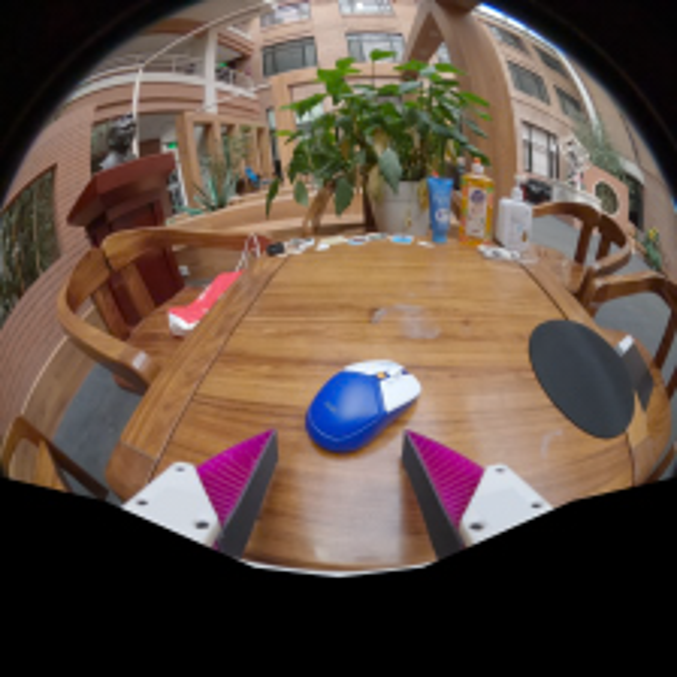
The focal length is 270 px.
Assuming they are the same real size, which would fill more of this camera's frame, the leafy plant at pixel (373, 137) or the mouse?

The mouse

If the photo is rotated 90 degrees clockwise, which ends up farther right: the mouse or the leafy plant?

The leafy plant

